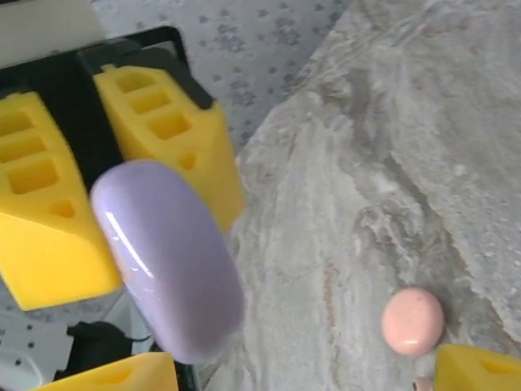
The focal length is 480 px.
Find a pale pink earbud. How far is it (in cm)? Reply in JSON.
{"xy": [412, 322], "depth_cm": 33.8}
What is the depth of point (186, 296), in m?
0.091
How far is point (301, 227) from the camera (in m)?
0.518
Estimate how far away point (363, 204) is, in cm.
45.9
